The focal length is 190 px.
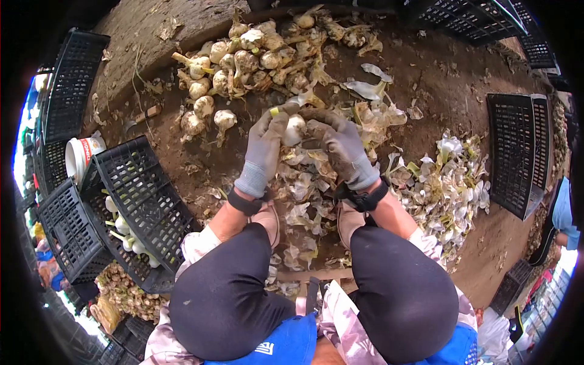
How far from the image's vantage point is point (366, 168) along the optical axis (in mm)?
272

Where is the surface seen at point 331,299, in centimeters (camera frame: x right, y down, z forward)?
(3.6, 13.5, 18.7)

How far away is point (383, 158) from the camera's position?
1.573 ft

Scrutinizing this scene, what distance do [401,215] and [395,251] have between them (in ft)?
0.40

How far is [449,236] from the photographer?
1.469 feet

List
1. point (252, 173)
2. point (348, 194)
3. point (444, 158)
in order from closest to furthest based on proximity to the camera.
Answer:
point (252, 173) → point (348, 194) → point (444, 158)

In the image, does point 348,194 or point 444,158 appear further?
point 444,158

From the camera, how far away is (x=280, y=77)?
35.0cm

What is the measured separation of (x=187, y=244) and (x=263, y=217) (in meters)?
0.24

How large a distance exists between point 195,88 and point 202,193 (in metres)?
0.32

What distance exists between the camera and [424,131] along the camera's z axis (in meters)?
0.43

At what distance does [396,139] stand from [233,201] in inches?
16.77

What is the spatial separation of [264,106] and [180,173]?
340 mm

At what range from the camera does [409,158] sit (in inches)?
18.46

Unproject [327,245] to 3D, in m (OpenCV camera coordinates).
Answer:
(0.083, 0.192, 0.559)

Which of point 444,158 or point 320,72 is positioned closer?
point 320,72

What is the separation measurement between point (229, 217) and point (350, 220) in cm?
28.6

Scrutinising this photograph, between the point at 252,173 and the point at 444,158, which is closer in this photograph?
the point at 252,173

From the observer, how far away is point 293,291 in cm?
57.9

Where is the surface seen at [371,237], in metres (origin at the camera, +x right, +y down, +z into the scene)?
(0.120, 0.091, 0.292)

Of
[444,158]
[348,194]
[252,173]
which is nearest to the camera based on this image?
[252,173]

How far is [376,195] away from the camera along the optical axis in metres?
0.28

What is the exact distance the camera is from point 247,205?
11.61 inches
